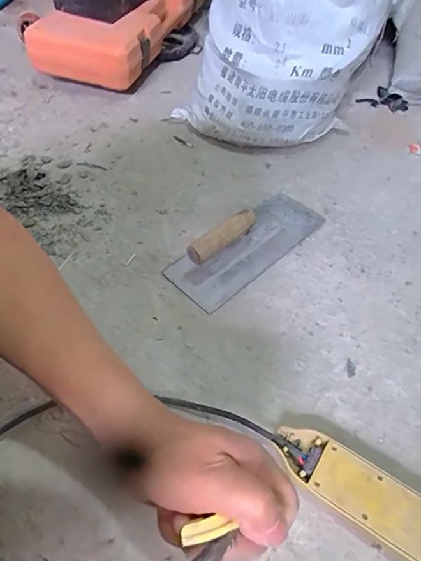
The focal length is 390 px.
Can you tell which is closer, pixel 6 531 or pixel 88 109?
pixel 6 531

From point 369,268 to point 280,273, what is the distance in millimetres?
142

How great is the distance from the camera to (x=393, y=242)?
664mm

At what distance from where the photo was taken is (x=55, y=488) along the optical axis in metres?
0.417

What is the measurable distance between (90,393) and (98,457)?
0.223 metres

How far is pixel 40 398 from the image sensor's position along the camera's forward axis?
18.94 inches

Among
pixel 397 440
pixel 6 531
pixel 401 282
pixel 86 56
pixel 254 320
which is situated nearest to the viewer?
pixel 6 531

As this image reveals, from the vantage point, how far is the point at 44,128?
83.3cm

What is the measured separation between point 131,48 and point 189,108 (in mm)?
179

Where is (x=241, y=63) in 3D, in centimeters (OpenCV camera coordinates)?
(5.7, -39.9, 72.6)

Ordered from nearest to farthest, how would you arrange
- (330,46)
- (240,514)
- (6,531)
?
(240,514)
(6,531)
(330,46)

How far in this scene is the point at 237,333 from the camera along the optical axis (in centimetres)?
53.6

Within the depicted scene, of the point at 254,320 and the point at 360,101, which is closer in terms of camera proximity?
the point at 254,320

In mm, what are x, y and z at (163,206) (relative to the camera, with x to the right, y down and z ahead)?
(-84, -133, 705)

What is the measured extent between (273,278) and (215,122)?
378 mm

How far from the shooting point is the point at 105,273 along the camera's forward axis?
60.4 cm

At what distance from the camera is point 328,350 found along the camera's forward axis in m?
0.527

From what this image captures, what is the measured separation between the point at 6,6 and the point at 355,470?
155.5 centimetres

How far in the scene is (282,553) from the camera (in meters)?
0.386

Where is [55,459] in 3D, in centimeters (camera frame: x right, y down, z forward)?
(-17.1, 19.7, 43.5)

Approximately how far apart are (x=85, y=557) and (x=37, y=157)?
0.675 meters

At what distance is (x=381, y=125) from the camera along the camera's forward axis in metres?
0.879
